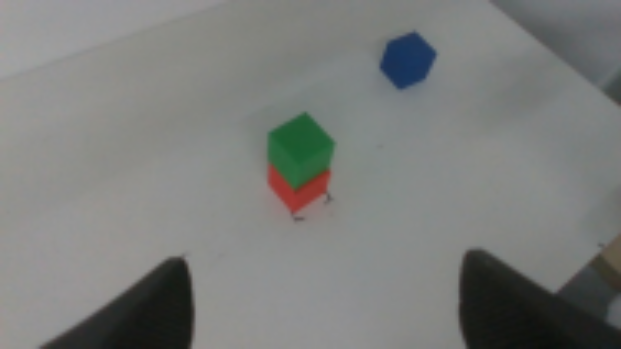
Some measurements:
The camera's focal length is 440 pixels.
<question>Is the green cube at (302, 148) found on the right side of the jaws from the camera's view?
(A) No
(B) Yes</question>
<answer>(A) No</answer>
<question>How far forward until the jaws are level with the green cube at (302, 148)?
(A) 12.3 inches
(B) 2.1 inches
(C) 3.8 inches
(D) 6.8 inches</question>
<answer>(A) 12.3 inches</answer>
